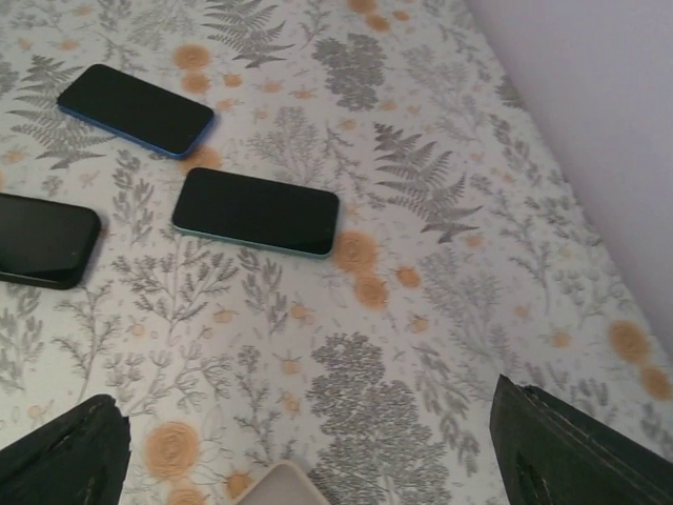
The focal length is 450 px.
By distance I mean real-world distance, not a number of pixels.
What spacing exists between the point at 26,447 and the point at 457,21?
2.193 feet

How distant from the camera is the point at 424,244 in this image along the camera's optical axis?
0.436 m

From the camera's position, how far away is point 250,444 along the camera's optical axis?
329mm

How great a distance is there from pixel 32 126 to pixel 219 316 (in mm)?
269

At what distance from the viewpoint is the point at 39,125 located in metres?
0.420

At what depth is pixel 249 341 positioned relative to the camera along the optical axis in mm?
363

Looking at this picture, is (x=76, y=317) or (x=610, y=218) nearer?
(x=76, y=317)

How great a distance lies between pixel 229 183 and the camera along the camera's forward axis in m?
0.420

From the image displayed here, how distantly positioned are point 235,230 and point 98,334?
0.456ft

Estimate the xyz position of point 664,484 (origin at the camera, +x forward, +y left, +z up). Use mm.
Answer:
(59, -41, -29)

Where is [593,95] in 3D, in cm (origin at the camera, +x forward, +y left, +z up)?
(47.2, -26.0, 15.9)

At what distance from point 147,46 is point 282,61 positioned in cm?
15.0

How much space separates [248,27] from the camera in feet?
1.747

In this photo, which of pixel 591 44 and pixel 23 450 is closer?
pixel 23 450

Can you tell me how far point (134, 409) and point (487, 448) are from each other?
0.897 ft

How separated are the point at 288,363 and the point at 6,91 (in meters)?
0.392

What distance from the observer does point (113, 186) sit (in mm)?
405

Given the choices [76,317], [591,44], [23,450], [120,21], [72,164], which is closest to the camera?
[23,450]

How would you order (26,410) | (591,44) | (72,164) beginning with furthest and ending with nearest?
(591,44), (72,164), (26,410)

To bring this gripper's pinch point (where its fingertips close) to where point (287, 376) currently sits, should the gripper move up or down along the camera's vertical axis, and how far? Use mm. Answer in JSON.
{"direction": "down", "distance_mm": 63}

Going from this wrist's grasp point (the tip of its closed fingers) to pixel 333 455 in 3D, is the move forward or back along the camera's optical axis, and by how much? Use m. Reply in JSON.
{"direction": "forward", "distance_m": 0.241}

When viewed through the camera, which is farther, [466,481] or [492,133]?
[492,133]

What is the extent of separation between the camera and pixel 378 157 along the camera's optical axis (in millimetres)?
475

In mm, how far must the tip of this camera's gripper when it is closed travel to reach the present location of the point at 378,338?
295

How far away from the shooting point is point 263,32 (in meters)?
0.533

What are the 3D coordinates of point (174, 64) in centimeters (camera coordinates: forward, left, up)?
(48.6, 17.9, 20.6)

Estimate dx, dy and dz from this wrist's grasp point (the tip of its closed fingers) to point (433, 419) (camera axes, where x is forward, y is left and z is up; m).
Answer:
(0.267, -0.080, -0.098)
